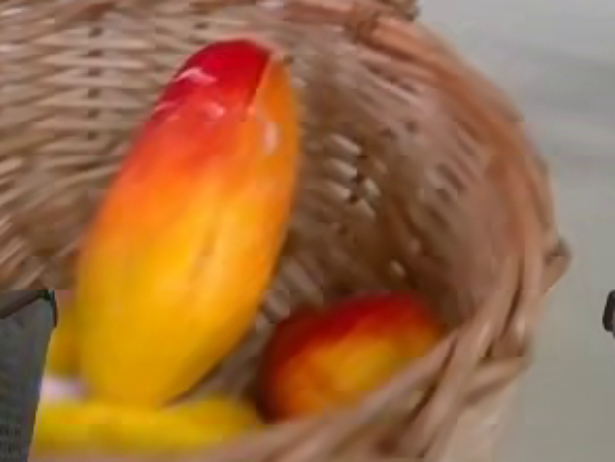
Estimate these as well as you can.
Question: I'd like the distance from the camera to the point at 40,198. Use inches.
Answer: 11 inches, roughly.

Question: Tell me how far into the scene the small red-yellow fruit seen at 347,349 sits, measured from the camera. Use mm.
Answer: About 205 millimeters from the camera.

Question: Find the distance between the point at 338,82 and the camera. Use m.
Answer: The point at 338,82 sits about 0.25 meters away.

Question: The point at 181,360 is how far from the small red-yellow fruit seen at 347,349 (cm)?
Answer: The distance is about 4 centimeters.

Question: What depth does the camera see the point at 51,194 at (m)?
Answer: Depth: 0.29 meters.

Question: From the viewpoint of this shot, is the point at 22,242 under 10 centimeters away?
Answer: No.

